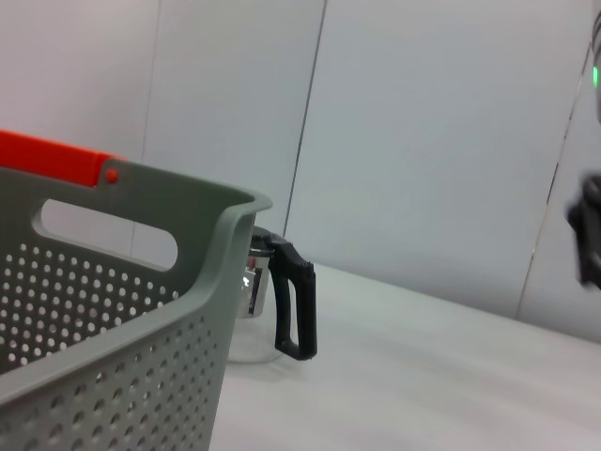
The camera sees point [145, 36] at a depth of 584 millimetres.
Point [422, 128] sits 863 millimetres from the camera.
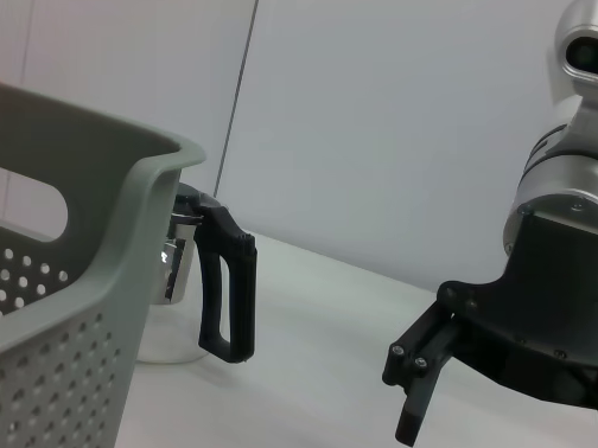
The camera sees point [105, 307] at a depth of 230 millimetres.
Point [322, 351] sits 606 millimetres from the camera.
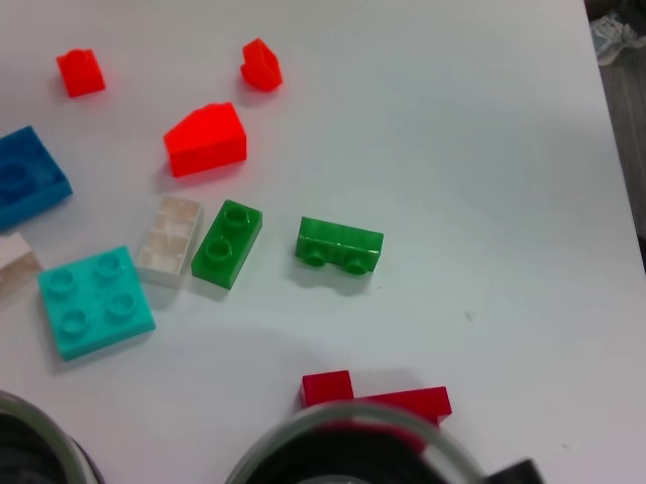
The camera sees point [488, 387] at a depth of 220 millimetres.
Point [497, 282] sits 242 millimetres from the camera.
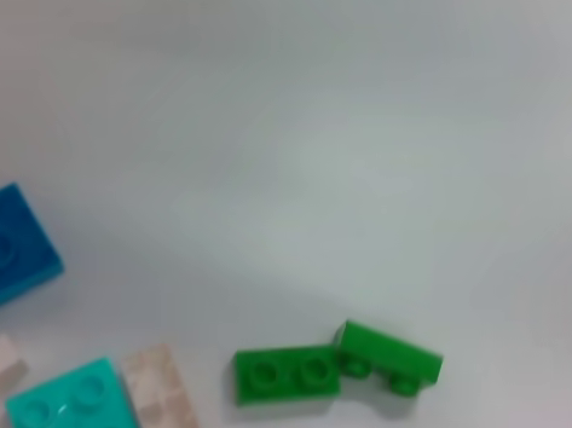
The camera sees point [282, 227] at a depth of 252 millimetres.
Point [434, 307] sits 249 millimetres from the camera.
